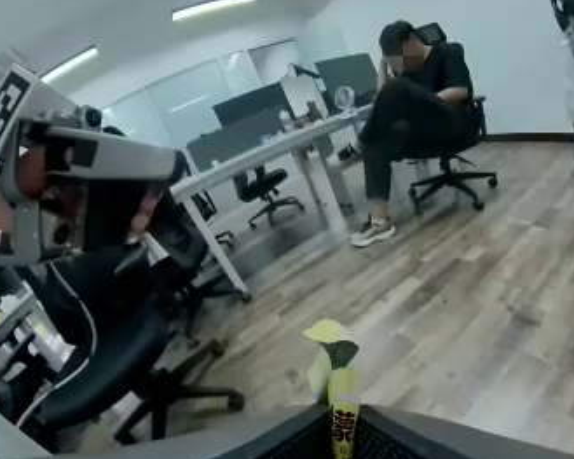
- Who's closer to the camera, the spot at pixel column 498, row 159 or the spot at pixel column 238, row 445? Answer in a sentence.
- Depth-wise, of the spot at pixel column 498, row 159 and the spot at pixel column 238, row 445, the nearer is the spot at pixel column 238, row 445.
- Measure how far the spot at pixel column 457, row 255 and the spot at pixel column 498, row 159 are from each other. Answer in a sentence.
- Between the spot at pixel column 457, row 255 and the spot at pixel column 498, row 159, the distance is 161.7 cm.
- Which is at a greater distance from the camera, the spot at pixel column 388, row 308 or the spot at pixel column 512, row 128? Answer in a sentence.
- As for the spot at pixel column 388, row 308 and the spot at pixel column 512, row 128, the farther away is the spot at pixel column 512, row 128.
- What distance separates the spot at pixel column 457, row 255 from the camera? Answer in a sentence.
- The spot at pixel column 457, row 255 is at a depth of 105.8 cm.
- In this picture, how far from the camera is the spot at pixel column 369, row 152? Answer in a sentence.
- As far as I can tell, the spot at pixel column 369, row 152 is 146.0 cm from the camera.
